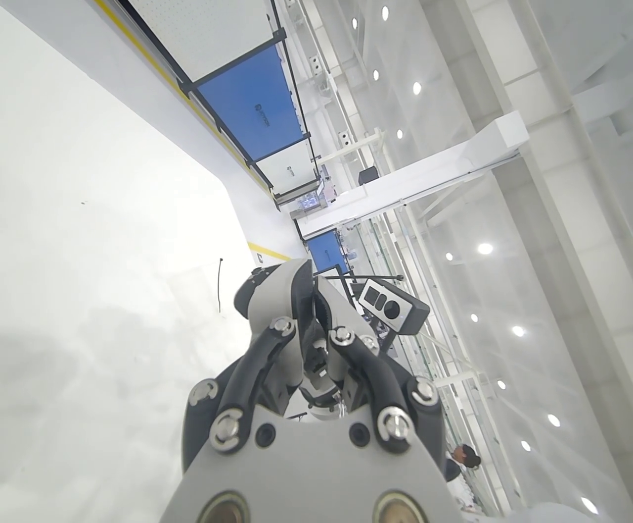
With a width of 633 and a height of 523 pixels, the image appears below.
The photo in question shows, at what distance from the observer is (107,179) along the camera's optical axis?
0.274m

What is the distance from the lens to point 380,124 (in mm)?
4113

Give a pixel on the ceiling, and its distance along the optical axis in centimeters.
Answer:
(551,142), 237.7 centimeters

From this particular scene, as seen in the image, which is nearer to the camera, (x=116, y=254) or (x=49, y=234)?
(x=49, y=234)

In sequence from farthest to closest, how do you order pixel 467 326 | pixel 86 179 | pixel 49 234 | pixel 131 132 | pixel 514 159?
pixel 467 326, pixel 514 159, pixel 131 132, pixel 86 179, pixel 49 234

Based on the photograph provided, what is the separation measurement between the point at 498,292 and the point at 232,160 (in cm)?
406.5

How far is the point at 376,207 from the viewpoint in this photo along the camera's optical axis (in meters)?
3.270

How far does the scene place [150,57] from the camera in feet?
4.010

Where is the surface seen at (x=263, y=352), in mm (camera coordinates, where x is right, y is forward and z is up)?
(-16, 80, -32)

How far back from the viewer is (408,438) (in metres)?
0.055

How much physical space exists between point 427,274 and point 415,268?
0.257m

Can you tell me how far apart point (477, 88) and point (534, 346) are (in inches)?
137.70

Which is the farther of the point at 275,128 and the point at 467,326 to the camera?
the point at 467,326

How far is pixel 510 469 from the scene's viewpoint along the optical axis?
12.672ft

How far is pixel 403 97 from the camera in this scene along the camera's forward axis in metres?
3.609

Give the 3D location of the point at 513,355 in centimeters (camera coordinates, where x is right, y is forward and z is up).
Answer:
(311.5, 335.7, -137.1)

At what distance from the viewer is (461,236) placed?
3.730 m

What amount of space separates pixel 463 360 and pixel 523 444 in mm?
1358
